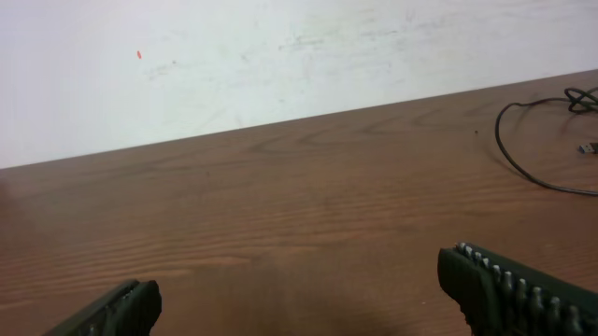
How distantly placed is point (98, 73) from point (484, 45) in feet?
2.363

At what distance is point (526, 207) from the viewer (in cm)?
34.0

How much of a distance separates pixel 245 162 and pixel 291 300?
263 mm

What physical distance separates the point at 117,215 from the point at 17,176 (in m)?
0.286

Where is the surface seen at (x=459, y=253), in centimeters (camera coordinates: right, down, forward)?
(4.8, 2.6, 9.3)

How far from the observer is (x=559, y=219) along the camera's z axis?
0.319m

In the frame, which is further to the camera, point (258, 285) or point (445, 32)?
point (445, 32)

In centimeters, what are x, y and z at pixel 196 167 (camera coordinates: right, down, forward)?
(-17.1, -0.1, 49.2)

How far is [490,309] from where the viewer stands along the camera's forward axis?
76mm

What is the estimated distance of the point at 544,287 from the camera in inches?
2.55

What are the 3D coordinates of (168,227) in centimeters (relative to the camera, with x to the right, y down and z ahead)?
(-16.5, 7.3, 37.4)

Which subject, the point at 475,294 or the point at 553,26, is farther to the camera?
the point at 553,26

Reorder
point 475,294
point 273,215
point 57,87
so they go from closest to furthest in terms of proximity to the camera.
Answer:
1. point 475,294
2. point 273,215
3. point 57,87

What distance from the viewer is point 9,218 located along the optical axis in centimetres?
42.3

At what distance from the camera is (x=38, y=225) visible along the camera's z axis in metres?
0.404

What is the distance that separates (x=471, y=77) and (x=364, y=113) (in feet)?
0.777

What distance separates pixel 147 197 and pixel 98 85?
0.843 feet

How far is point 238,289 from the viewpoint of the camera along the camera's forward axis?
0.943ft

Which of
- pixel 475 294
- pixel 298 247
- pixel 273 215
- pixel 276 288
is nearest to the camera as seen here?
pixel 475 294

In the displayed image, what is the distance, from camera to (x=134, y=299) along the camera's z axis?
3.19 inches

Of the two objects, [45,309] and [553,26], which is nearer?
[45,309]

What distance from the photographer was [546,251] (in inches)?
11.33

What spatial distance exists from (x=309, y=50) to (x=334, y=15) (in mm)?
73
